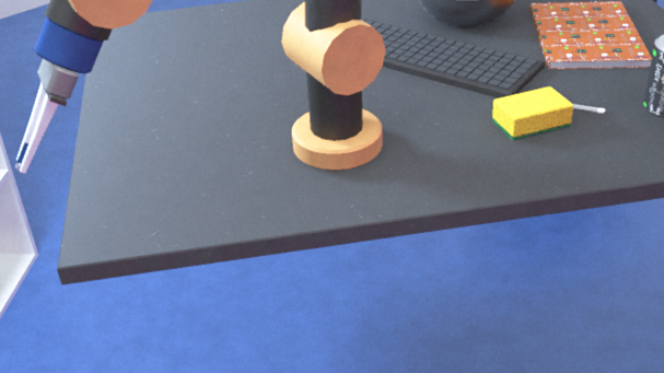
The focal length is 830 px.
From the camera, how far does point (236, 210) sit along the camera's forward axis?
1.132 meters

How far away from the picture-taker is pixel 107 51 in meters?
1.557

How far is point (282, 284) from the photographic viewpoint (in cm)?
231.2

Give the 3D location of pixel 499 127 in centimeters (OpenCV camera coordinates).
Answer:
(25.1, -8.9, 126.9)

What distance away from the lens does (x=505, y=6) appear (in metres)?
1.502

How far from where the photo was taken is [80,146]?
4.220 feet

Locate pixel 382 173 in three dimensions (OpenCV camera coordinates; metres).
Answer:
(0.071, -0.019, 1.188)

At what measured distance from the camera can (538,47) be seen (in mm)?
1479

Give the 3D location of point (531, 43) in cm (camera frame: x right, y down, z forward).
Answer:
(35.3, -25.5, 149.4)

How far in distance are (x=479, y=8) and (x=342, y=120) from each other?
44.5 cm

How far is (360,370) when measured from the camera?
205.2 cm

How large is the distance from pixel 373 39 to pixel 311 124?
169 mm

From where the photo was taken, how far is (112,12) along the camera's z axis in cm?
91.7

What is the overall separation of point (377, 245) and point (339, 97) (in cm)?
131.3

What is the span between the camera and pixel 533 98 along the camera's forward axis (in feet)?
4.135
